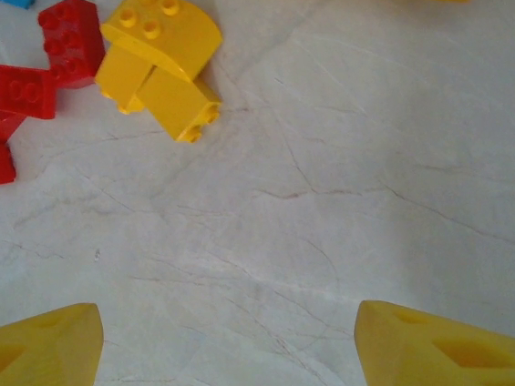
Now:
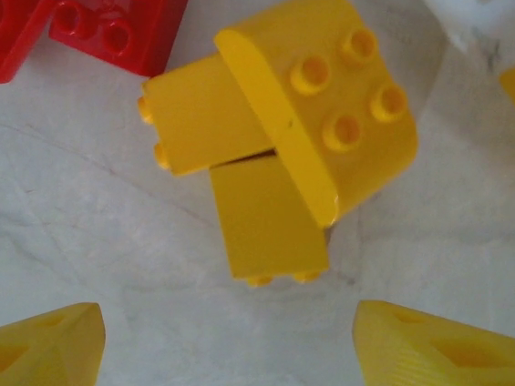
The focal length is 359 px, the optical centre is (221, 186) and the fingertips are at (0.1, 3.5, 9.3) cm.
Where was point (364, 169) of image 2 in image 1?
[174, 38]
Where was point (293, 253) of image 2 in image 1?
[189, 105]
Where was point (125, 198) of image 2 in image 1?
[126, 147]
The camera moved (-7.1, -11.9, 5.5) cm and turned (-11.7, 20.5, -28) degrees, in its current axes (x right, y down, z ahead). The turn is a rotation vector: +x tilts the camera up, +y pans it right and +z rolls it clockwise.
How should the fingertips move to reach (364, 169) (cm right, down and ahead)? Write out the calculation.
In image 1: (174, 38)
Lens distortion: small
With the camera's turn undone = (174, 38) rotated by (11.7, -20.5, 28) degrees = (138, -113)
Parallax in y = -113 - 169 = -282 px
Pixels from centre = -113 - 186 = -299 px
Depth = (focal length · move down - pixels from centre · move ahead) / parallax = (359 · (-11.9) - (-299) · 5.5) / (-282) = (-4272.1 - (-1644.5)) / (-282) = -2627.6 / (-282) = 9.3 cm
Right of the camera = (x - centre x) · depth / focal length = (364 - 221) · 9.3 / 359 = 3.7 cm
Down from the camera = (y - centre y) · depth / focal length = (169 - 186) · 9.3 / 359 = -0.4 cm
From the fingertips = (right, down, depth) - fingertips = (3.7, -0.4, 9.3) - (0.1, 3.5, 9.3) = (3.6, -3.9, 0.0) cm
Is that point where the fingertips would close? no
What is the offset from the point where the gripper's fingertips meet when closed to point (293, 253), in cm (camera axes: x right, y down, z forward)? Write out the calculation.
In image 1: (189, 105)
Lens distortion: small
With the camera's turn undone = (189, 105) rotated by (11.7, -20.5, 28) degrees = (117, -26)
Parallax in y = -26 - 253 = -279 px
Pixels from centre = -26 - 186 = -212 px
Depth = (focal length · move down - pixels from centre · move ahead) / parallax = (359 · (-11.9) - (-212) · 5.5) / (-279) = (-4272.1 - (-1166)) / (-279) = -3106.1 / (-279) = 11.1 cm
Right of the camera = (x - centre x) · depth / focal length = (293 - 221) · 11.1 / 359 = 2.2 cm
Down from the camera = (y - centre y) · depth / focal length = (253 - 186) · 11.1 / 359 = 2.1 cm
From the fingertips = (right, down, depth) - fingertips = (2.2, 2.1, 11.1) - (0.1, 3.5, 9.3) = (2.1, -1.4, 1.8) cm
Is that point where the fingertips would close? no
